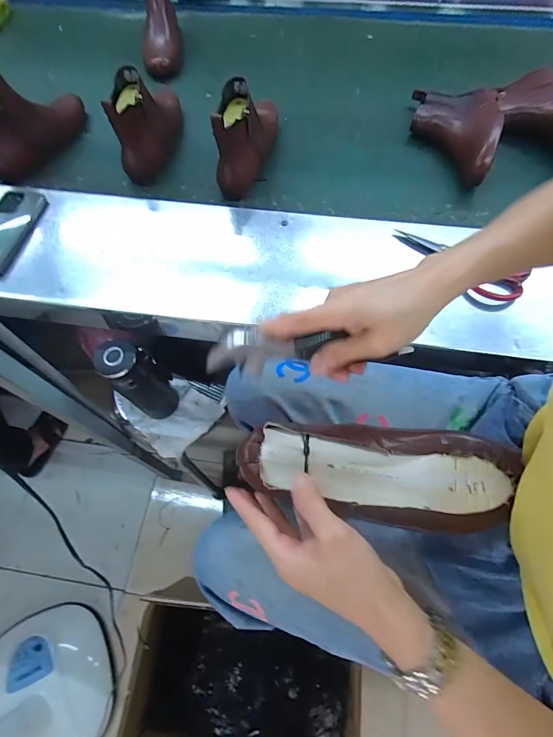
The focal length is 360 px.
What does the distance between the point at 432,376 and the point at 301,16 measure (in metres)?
1.005

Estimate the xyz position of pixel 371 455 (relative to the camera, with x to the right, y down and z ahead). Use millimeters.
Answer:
(84, 77, 321)

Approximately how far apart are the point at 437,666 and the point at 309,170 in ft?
2.495

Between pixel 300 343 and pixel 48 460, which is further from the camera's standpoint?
pixel 48 460

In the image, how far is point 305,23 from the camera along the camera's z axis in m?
0.901

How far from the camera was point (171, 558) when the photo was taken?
1.090 m

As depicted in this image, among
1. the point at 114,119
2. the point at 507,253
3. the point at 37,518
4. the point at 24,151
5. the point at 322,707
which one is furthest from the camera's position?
the point at 37,518

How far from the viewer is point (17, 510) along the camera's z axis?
113.1 cm

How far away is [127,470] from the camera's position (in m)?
1.185

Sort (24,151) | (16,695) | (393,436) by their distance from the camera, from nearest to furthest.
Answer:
(393,436) < (24,151) < (16,695)

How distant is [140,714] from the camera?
79.0 centimetres

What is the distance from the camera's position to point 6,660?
93.2cm

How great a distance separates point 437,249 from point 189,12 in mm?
936

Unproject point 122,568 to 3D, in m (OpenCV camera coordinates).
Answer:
(-0.453, 0.586, 1.063)

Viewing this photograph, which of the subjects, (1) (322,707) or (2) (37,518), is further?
(2) (37,518)

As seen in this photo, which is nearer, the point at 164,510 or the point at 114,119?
the point at 114,119

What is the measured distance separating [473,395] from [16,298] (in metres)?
0.661

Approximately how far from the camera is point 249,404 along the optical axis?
0.430 m

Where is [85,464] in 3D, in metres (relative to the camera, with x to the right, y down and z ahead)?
(-0.622, 0.312, 1.178)

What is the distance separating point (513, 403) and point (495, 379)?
0.310ft

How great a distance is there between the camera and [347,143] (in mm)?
745

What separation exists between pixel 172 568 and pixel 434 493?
1.023 meters

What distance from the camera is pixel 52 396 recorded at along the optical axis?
0.555 meters
